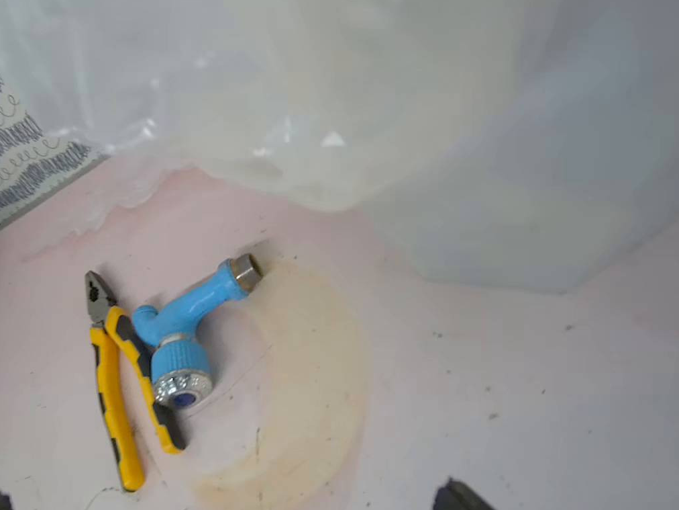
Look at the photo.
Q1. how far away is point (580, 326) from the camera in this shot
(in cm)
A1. 24.7 cm

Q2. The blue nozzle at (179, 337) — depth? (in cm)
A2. 28.2 cm

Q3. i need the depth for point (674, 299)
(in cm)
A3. 24.2 cm

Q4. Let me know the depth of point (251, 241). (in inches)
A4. 13.0 in

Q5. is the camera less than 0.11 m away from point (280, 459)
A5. no

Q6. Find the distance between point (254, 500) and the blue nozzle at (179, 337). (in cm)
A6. 10.1 cm

